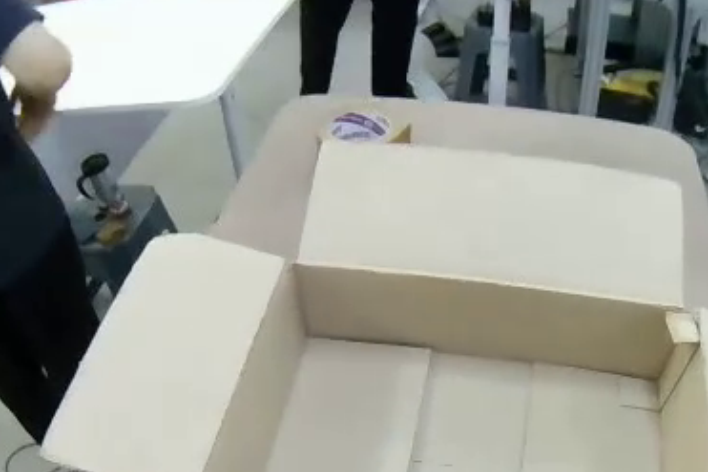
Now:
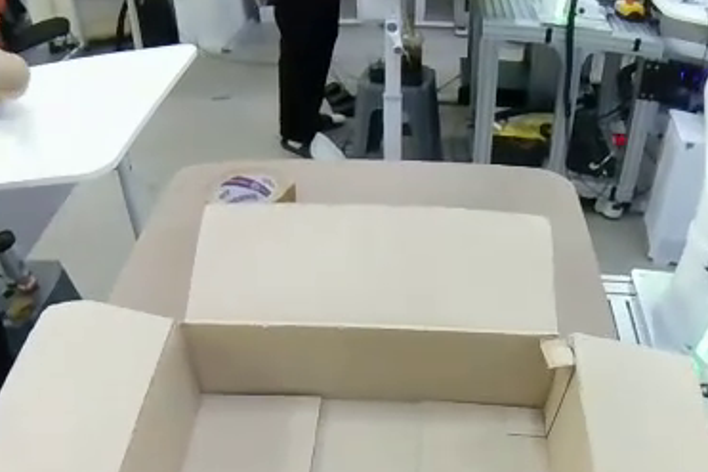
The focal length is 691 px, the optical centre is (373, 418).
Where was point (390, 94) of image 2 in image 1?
[498, 38]
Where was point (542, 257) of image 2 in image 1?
[671, 226]
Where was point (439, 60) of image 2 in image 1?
[547, 8]
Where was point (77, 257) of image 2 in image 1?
[172, 184]
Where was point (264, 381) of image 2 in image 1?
[374, 328]
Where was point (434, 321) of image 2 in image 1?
[557, 283]
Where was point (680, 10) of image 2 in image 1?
out of view
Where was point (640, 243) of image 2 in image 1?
out of view
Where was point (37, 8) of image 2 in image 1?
out of view
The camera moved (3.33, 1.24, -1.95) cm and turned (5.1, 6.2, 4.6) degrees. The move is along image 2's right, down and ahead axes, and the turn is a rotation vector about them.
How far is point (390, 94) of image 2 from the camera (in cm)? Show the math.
Match in image 1: (498, 38)
Lens distortion: too large to triangulate
Estimated depth ≈ 213.7 cm
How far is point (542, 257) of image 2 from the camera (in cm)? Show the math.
Match in image 1: (671, 226)
Lens distortion: too large to triangulate
Estimated depth ≈ 62.5 cm
